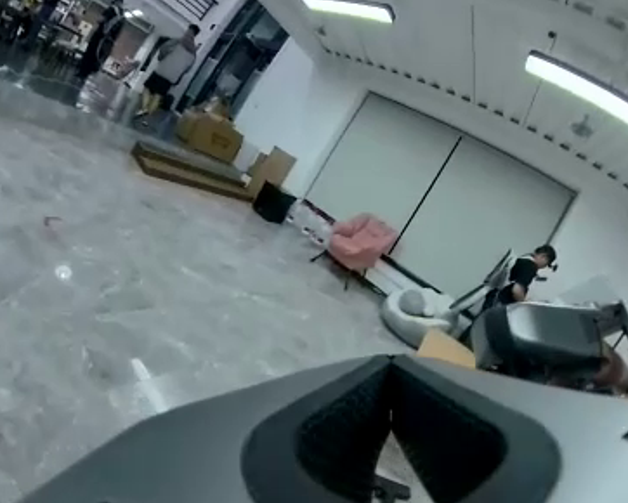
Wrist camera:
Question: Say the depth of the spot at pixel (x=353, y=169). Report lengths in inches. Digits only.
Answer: 150

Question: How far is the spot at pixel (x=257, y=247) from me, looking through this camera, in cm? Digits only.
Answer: 284

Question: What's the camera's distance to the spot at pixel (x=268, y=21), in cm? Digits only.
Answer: 528

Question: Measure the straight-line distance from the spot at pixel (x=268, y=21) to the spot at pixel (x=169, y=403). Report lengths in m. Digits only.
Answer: 7.57

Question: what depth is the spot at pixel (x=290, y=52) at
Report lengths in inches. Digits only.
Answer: 177

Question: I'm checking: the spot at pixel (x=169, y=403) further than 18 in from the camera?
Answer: Yes

